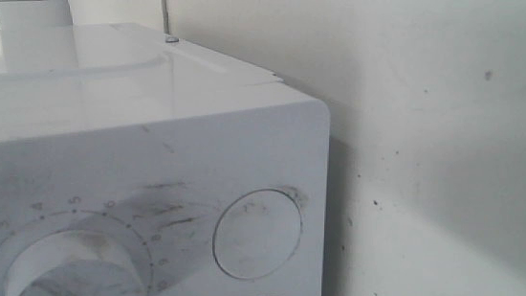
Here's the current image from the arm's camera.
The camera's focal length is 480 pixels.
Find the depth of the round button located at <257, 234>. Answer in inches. Estimated at 6.7 in.
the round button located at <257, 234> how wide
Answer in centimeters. Around 3.5 cm across.
